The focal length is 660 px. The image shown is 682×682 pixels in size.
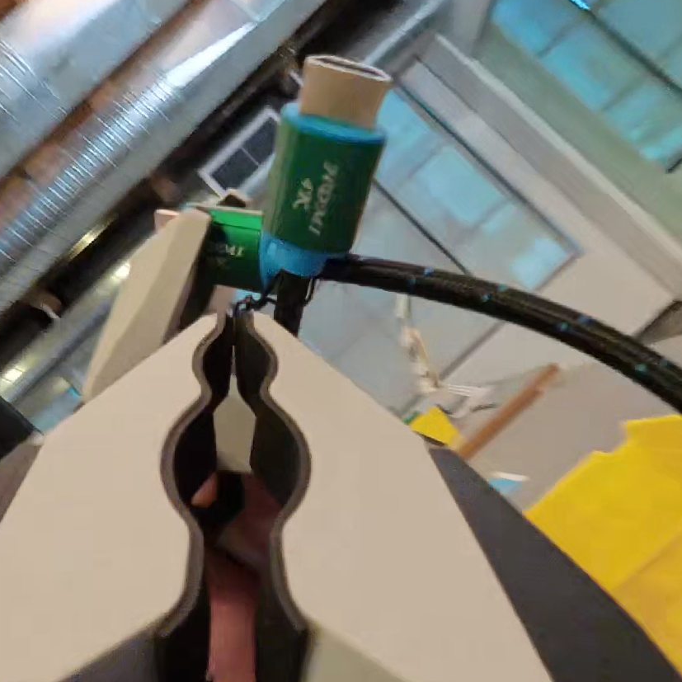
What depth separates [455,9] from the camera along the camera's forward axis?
506.0 cm

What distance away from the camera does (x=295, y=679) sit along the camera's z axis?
0.232ft

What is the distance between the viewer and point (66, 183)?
3229 mm

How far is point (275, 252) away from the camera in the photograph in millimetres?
145

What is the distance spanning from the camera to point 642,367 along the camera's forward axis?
14.1cm
